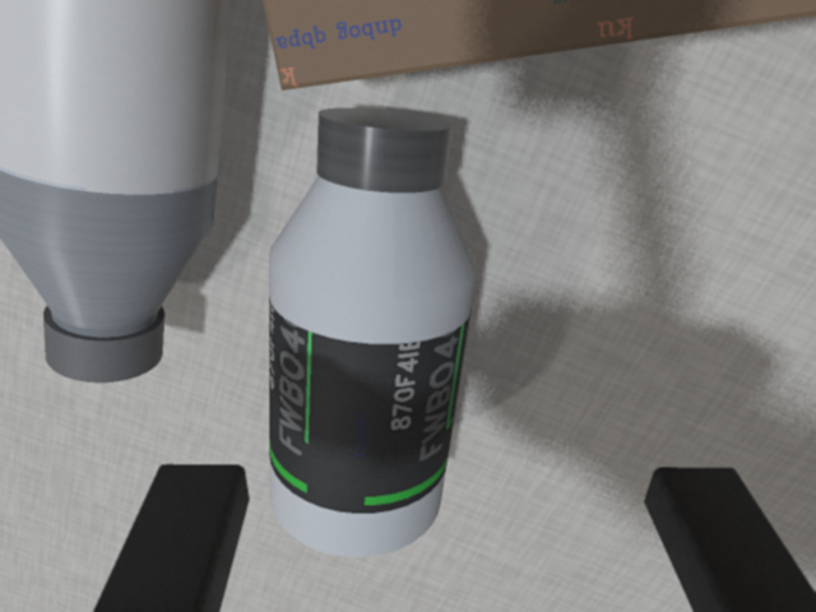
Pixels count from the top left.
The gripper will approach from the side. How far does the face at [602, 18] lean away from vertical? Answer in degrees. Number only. 90
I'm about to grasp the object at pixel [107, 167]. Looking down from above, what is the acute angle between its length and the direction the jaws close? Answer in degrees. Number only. 79
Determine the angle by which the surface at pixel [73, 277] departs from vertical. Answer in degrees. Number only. 62
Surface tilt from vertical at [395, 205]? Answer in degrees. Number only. 53
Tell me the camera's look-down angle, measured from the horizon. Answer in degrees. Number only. 64
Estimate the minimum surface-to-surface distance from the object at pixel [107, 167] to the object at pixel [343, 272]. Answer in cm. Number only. 1.8
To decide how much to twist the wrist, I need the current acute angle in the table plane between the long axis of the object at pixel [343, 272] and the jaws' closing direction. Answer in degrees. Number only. 86
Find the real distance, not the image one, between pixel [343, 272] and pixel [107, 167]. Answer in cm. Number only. 5.3
